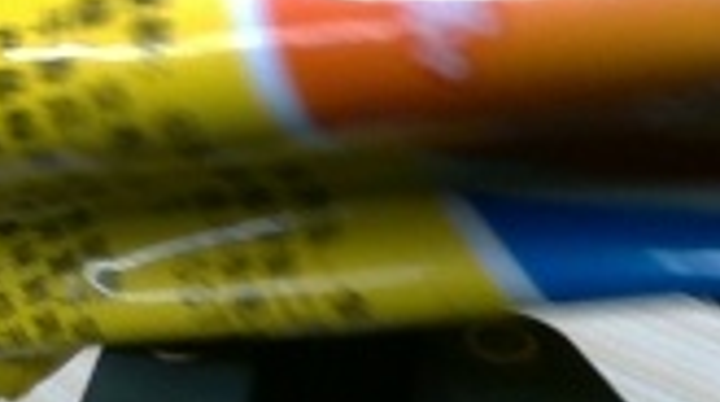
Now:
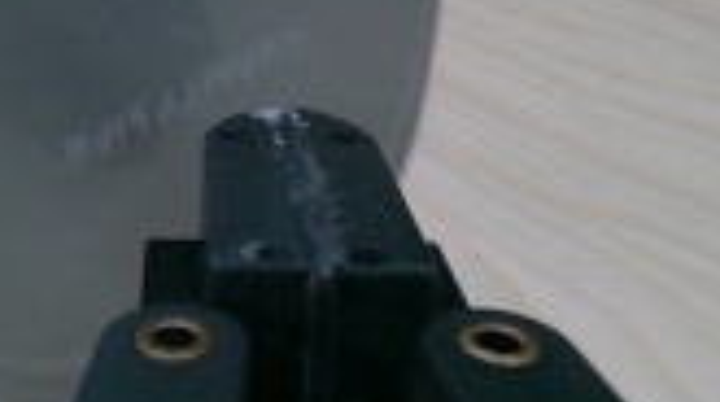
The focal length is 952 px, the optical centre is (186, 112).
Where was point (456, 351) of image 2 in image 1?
on the gripper
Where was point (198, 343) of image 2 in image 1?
on the gripper
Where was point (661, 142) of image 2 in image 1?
out of view
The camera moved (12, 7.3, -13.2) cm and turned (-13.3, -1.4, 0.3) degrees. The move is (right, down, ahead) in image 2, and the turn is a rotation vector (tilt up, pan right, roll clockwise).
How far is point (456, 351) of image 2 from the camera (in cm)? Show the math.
Same point in image 1: it moves with the camera, so can't triangulate
Depth ≈ 6.9 cm
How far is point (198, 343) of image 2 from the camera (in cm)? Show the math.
Same point in image 1: it moves with the camera, so can't triangulate
Depth ≈ 7.0 cm
